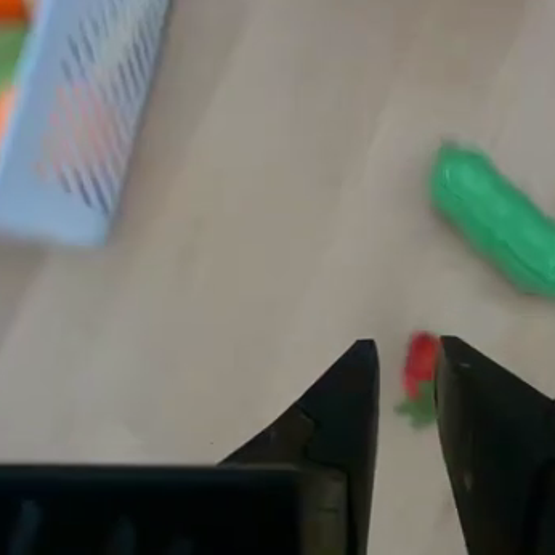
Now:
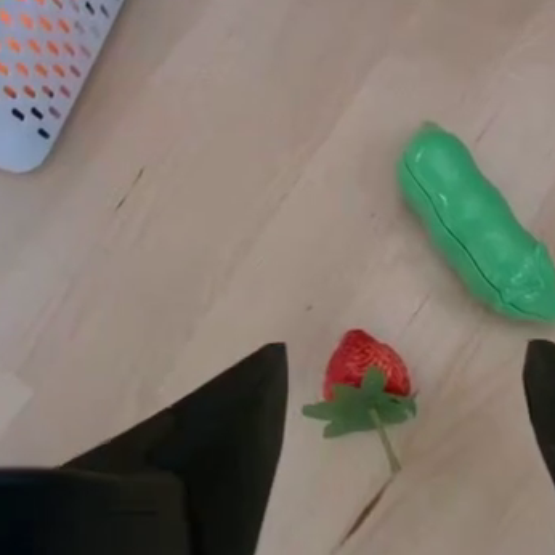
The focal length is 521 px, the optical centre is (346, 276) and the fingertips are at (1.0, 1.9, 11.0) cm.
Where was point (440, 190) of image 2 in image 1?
[473, 200]
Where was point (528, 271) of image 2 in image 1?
out of view
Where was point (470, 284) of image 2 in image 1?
[514, 274]
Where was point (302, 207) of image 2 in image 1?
[351, 231]
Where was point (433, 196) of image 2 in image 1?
[469, 206]
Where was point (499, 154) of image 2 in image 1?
[514, 157]
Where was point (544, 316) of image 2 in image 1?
out of view
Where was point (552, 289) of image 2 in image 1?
out of view
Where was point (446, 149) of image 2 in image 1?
[470, 164]
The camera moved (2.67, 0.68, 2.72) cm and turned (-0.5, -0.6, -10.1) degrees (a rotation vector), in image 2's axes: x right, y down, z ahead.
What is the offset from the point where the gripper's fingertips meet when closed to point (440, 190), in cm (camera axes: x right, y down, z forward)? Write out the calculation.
In image 1: (473, 200)
Lens distortion: small
With the camera's turn undone = (473, 200) rotated by (0.5, 0.6, 10.1) degrees = (491, 219)
Parallax in x = 491 - 440 = 51 px
Pixels from centre = 491 - 346 = 145 px
Depth = (focal length · move right - pixels from centre · move ahead) / parallax = (521 · 2.67 - 145 · 2.72) / 51 = (1391.07 - 394.4) / 51 = 996.67 / 51 = 19.5 cm
Right of the camera = (x - centre x) · depth / focal length = (440 - 346) · 19.5 / 521 = 3.5 cm
Down from the camera = (y - centre y) · depth / focal length = (190 - 276) · 19.5 / 521 = -3.2 cm
Offset = (right, down, depth) - fingertips = (3.5, -3.2, 19.5) - (1.0, 1.9, 11.0) = (2.5, -5.1, 8.5) cm
Would the fingertips close on that exact spot? no
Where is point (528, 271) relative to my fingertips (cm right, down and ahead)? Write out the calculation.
In image 1: out of view, so can't triangulate
Depth ≈ 17.9 cm
Right of the camera = (x - centre x) · depth / focal length = (528 - 346) · 17.9 / 521 = 6.3 cm
Down from the camera = (y - centre y) · depth / focal length = (271 - 276) · 17.9 / 521 = -0.2 cm
Offset = (right, down, depth) - fingertips = (6.3, -0.2, 17.9) - (1.0, 1.9, 11.0) = (5.3, -2.1, 6.9) cm
Would the fingertips close on that exact spot? no
